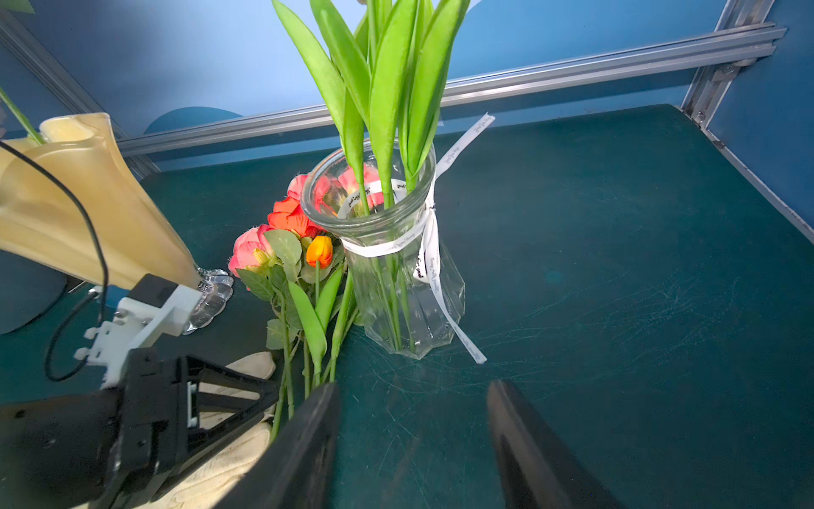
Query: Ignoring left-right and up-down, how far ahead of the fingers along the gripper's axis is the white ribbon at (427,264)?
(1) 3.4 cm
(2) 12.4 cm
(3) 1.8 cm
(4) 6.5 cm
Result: 2
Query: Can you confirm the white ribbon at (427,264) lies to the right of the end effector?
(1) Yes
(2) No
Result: 1
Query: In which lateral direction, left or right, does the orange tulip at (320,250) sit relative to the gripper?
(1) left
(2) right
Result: 1
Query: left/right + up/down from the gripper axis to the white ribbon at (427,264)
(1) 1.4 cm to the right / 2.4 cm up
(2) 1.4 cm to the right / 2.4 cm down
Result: 2
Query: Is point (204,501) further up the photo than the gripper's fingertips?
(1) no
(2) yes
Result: 1
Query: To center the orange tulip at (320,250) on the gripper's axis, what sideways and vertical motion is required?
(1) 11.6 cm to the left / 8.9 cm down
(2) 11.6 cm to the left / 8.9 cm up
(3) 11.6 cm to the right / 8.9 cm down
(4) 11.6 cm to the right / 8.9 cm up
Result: 1
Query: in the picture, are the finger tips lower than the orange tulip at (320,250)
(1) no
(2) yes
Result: 2
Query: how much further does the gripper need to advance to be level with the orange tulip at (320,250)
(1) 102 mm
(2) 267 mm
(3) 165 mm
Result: 2
